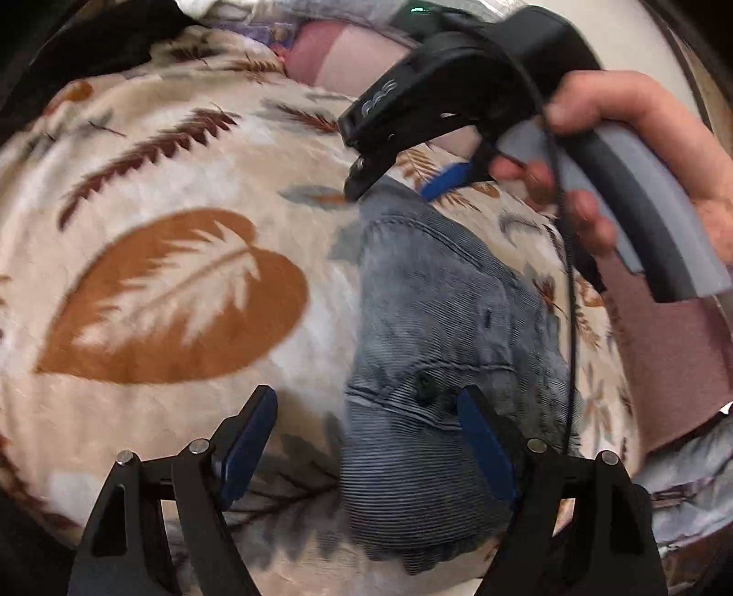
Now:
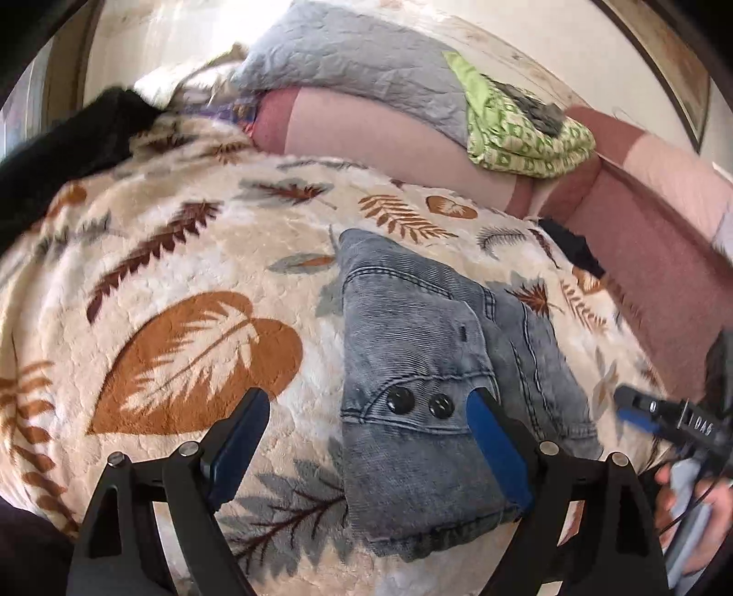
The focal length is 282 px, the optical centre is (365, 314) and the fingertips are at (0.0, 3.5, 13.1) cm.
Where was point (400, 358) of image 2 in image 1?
[428, 336]
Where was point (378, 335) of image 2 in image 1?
[407, 303]
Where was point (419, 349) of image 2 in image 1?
[444, 328]
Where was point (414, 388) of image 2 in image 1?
[438, 377]
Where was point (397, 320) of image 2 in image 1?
[428, 288]
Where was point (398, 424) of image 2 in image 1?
[418, 416]
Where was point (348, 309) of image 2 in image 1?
[372, 262]
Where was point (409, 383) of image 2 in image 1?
[435, 370]
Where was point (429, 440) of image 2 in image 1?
[440, 438]
